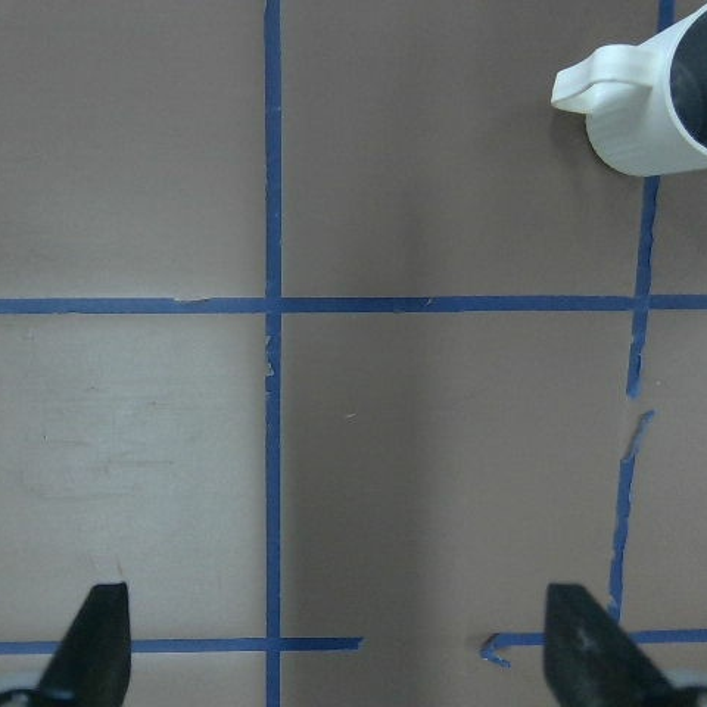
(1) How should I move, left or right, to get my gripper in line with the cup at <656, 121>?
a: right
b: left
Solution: a: right
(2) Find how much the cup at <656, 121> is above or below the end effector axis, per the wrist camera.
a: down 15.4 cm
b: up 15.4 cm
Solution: b: up 15.4 cm
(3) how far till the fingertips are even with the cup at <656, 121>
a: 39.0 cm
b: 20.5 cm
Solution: b: 20.5 cm
